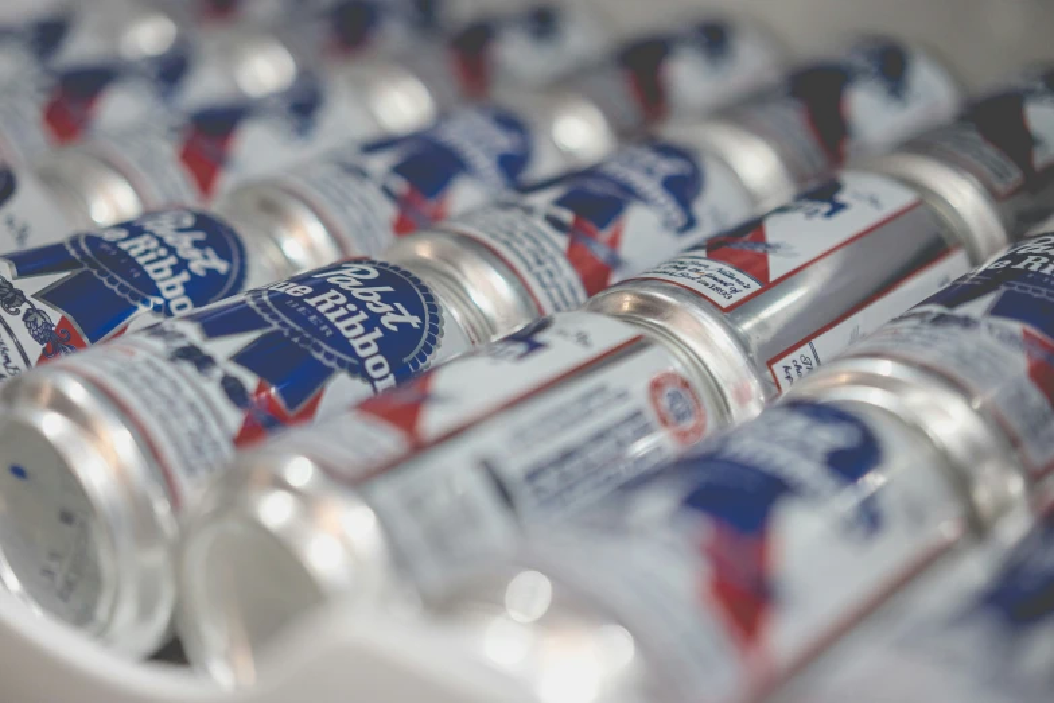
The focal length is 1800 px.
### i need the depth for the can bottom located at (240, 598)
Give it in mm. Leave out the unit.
448

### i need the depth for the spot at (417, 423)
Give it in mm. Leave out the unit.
450

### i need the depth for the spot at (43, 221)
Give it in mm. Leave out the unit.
629

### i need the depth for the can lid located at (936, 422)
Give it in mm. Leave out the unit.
459

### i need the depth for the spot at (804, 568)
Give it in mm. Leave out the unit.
416

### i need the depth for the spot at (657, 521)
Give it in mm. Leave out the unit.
419

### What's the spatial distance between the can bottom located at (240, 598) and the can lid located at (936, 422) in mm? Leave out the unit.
181

